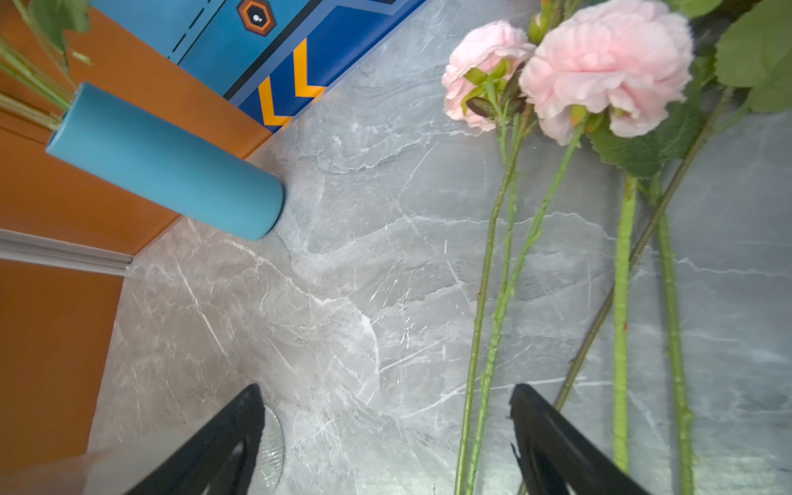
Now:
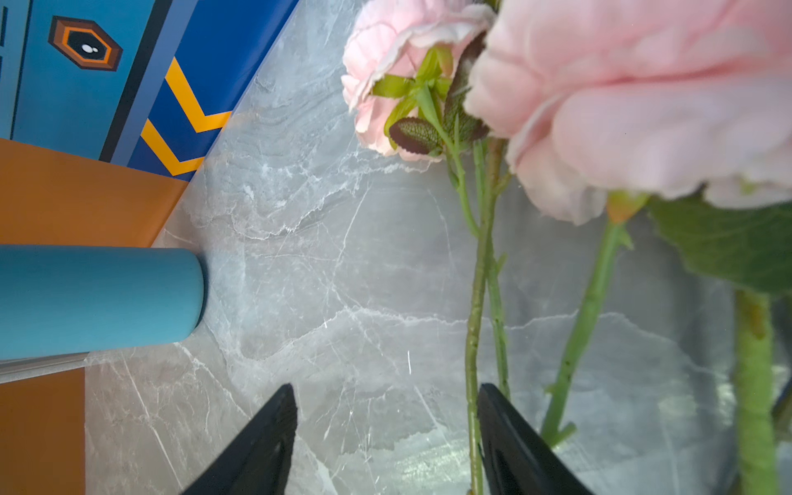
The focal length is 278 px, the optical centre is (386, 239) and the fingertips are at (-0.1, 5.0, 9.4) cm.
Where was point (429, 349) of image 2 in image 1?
[460, 238]
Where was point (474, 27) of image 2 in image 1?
[527, 53]
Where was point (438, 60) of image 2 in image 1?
[506, 66]
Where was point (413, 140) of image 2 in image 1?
[479, 109]
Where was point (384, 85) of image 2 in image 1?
[472, 73]
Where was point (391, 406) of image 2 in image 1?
[427, 274]
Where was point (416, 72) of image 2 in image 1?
[490, 71]
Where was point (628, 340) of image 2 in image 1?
[578, 226]
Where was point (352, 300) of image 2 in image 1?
[410, 211]
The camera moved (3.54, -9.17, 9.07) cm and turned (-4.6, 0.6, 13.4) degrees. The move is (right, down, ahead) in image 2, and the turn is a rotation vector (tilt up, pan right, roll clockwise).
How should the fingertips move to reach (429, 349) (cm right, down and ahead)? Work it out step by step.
Same point in image 1: (460, 238)
Lens distortion: small
Corrected for the turn = (460, 238) rotated by (4.6, -0.6, -13.4) degrees = (452, 199)
Parallax in y = 199 - 349 = -150 px
Pixels from centre = 199 - 239 = -40 px
Depth = (focal length · move down - pixels from centre · move ahead) / parallax = (278 · (-9.17) - (-40) · 9.07) / (-150) = (-2549.26 - (-362.8)) / (-150) = -2186.46 / (-150) = 14.6 cm
Right of the camera ≈ 2.2 cm
Down from the camera ≈ 5.4 cm
From the fingertips = (right, down, depth) - fingertips = (2.2, 5.4, 14.6) - (-0.1, 5.0, 9.4) = (2.3, 0.4, 5.2) cm
Would closing now pinch that exact spot? no
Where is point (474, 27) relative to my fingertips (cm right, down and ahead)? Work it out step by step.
Same point in image 1: (527, 53)
Lens distortion: small, but non-square pixels can throw off triangulation
Estimated depth ≈ 10.5 cm
Right of the camera ≈ 3.4 cm
Down from the camera ≈ -7.5 cm
From the fingertips = (right, down, depth) - fingertips = (3.4, -7.5, 10.5) - (-0.1, 5.0, 9.4) = (3.5, -12.5, 1.1) cm
Would closing now pinch that exact spot? no
